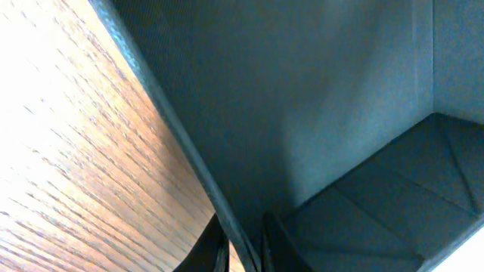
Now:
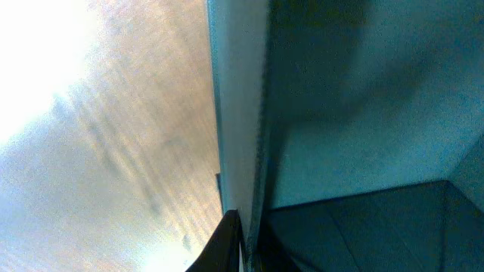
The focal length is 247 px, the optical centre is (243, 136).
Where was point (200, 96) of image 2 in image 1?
out of view
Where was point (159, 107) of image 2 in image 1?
out of view
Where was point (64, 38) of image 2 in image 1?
out of view
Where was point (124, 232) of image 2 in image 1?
out of view
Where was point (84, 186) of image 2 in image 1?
out of view
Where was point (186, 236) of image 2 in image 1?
out of view
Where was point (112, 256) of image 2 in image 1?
out of view
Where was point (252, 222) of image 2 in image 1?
on the gripper
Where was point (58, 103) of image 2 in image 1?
out of view
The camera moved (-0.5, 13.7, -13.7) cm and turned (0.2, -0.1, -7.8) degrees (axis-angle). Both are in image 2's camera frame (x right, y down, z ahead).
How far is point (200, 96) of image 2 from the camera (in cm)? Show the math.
Same point in image 1: out of view, so can't triangulate
Depth ≈ 29.9 cm
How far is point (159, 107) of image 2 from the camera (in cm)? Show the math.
Same point in image 1: out of view, so can't triangulate
Depth ≈ 28.2 cm
